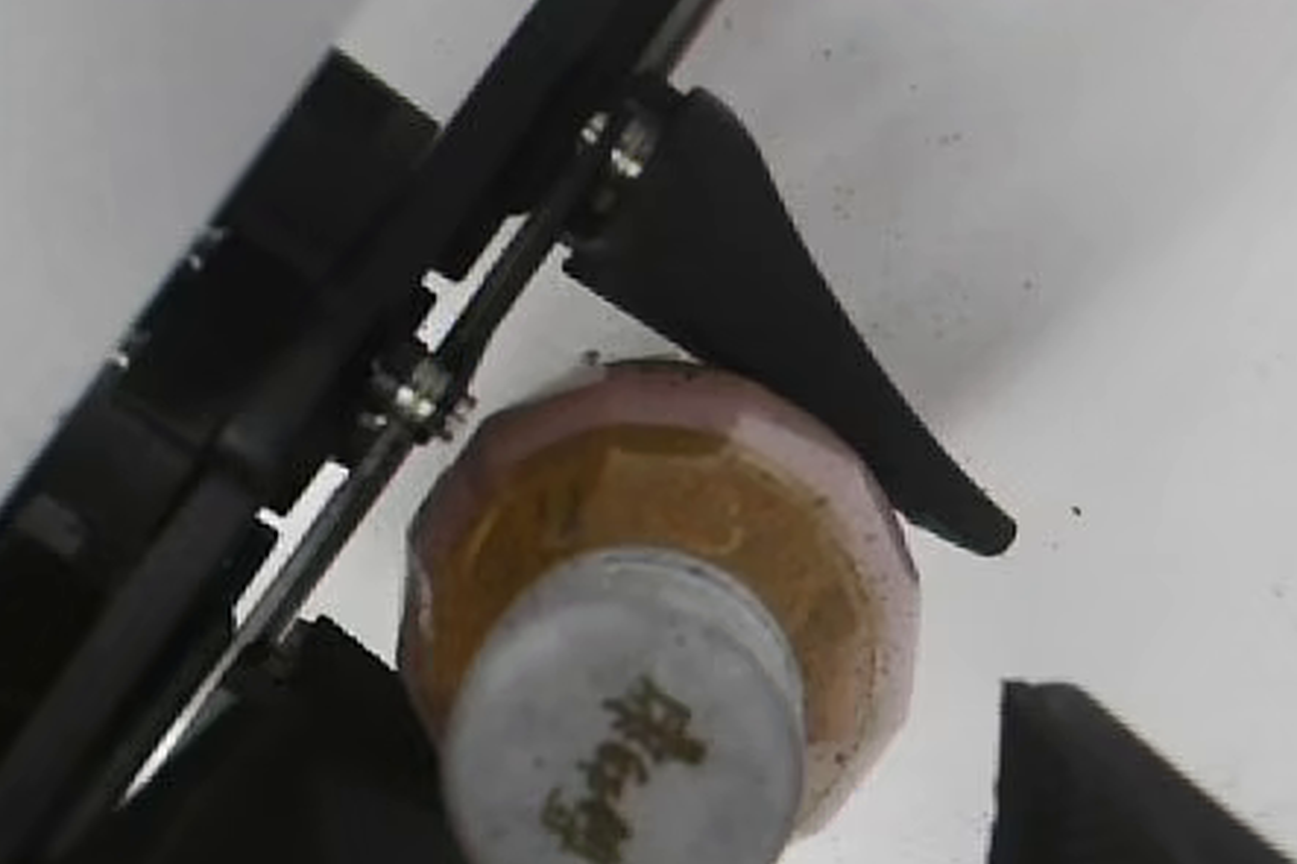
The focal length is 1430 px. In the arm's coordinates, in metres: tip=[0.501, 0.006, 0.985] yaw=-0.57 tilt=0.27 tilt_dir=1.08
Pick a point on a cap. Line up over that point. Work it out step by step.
Cap: pixel (622, 754)
Going straight down, the gripper lands at: (660, 801)
Offset right in the image: about -0.003 m
Offset up in the image: about 0.009 m
Image right, in the arm's axes = (cos(yaw), sin(yaw)) = (cos(-0.57), sin(-0.57)) = (0.842, -0.540)
Image up, in the arm's axes = (-sin(yaw), cos(yaw)) = (0.540, 0.842)
Move = offset right * image right + offset up * image up = -0.003 * (0.842, -0.540) + 0.009 * (0.540, 0.842) = (0.002, 0.009) m
Target = tip + move = (0.501, 0.006) + (0.002, 0.009) = (0.503, 0.015) m
Length of the move = sqrt(0.002^2 + 0.009^2) = 0.009 m
Lined up before the move (within 0.02 m)? 0.009 < 0.02, so yes
